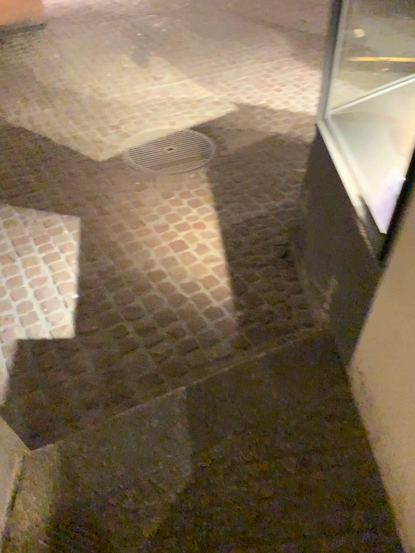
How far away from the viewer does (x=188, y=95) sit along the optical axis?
4273 mm

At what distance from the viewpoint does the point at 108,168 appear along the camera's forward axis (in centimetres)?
328

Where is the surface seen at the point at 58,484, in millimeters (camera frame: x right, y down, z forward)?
(-513, 738, 1584)

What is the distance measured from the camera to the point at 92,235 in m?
2.73

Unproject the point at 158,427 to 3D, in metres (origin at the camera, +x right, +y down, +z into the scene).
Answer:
(-0.18, 0.59, 1.72)

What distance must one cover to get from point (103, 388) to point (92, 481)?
45 cm

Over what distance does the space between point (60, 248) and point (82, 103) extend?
1980 mm

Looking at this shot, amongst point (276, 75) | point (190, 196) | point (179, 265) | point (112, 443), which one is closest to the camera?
point (112, 443)

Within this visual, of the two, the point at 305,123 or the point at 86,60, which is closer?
the point at 305,123

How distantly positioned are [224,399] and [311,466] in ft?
1.30

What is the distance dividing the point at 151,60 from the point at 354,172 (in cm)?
382

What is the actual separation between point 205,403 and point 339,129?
126 centimetres

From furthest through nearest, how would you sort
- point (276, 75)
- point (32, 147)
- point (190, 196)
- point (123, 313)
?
point (276, 75) → point (32, 147) → point (190, 196) → point (123, 313)

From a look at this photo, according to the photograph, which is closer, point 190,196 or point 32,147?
point 190,196

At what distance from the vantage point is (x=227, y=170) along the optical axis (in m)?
3.28

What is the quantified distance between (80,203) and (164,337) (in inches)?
49.5

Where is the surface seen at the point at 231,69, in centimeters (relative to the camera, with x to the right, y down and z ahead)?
(26, -209, 475)

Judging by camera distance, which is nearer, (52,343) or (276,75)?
(52,343)

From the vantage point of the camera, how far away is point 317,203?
7.19 ft

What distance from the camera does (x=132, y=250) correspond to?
2627mm

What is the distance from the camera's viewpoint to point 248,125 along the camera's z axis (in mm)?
3838

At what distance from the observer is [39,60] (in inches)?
187

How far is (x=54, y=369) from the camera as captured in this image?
2.04 meters
